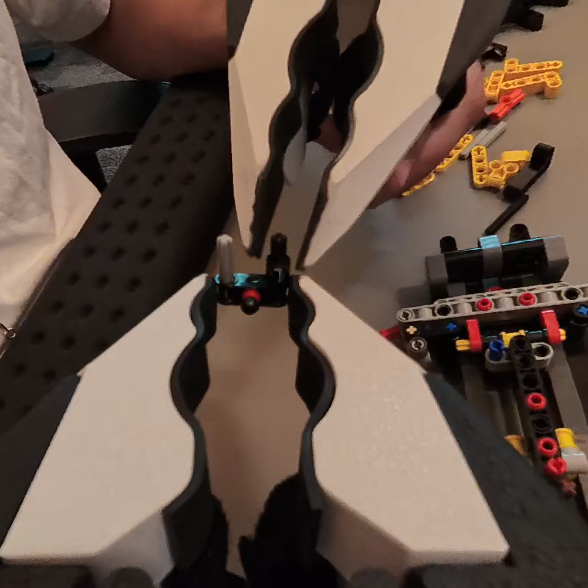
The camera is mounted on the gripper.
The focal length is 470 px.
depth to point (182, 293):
12.1 cm
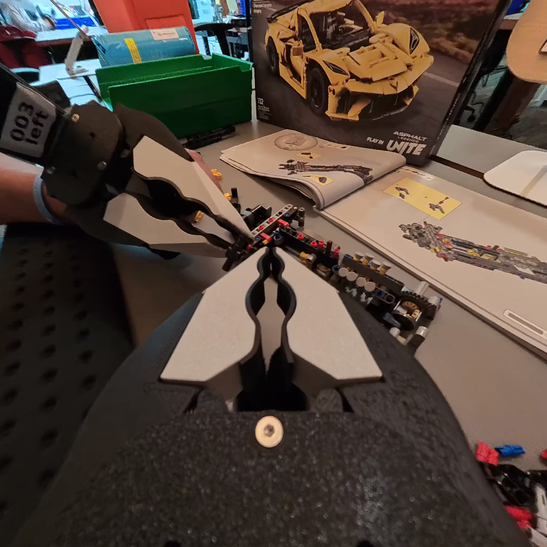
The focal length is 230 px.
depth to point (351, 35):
33.7 cm
